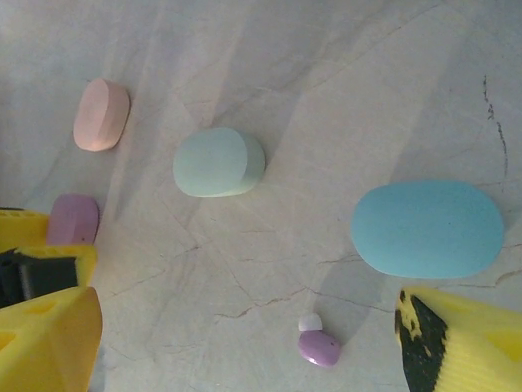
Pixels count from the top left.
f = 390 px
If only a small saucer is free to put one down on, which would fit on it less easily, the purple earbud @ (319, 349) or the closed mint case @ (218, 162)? the closed mint case
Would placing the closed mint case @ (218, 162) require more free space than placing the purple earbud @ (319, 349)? yes
